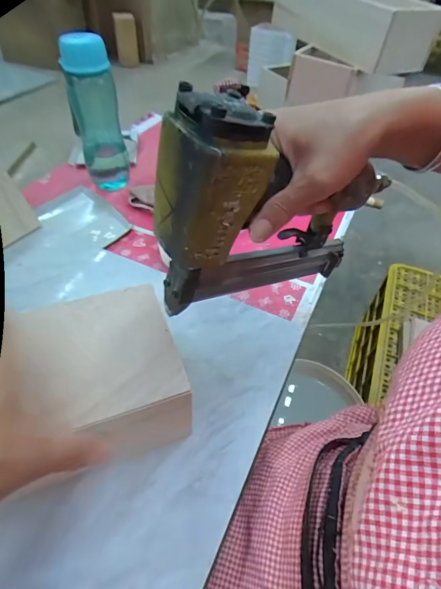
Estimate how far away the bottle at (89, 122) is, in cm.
60.2
